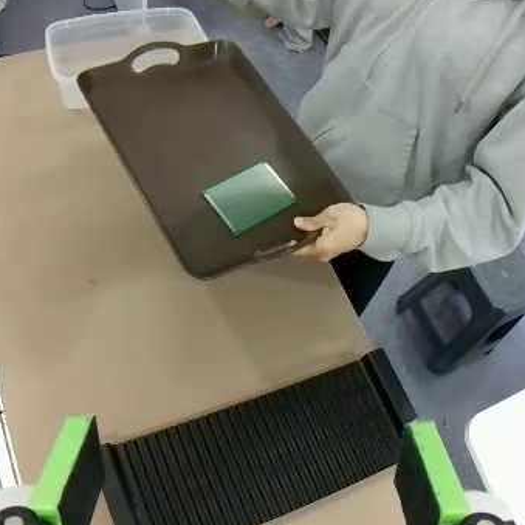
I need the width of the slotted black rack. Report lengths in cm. 17.6
